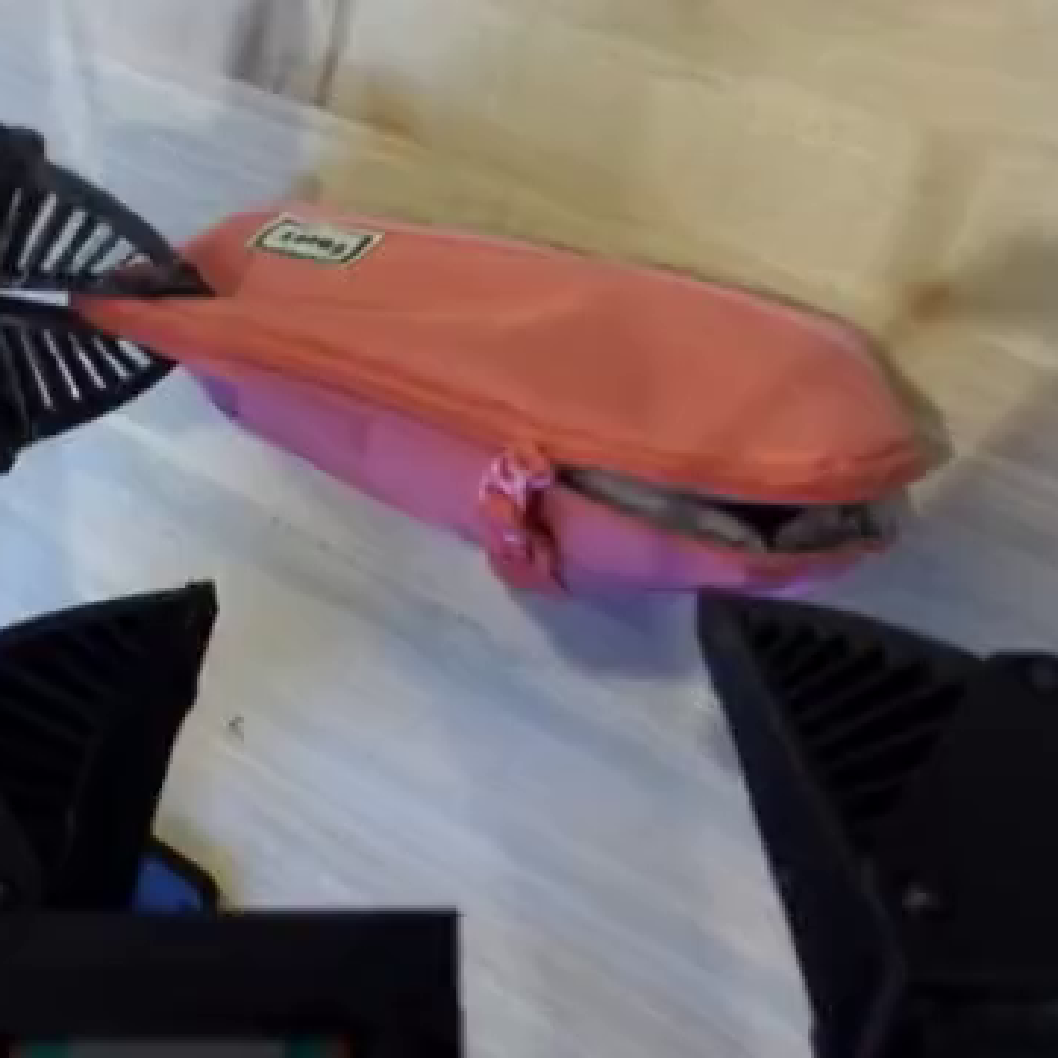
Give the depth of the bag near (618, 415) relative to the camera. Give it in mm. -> 235
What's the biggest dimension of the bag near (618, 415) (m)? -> 0.201
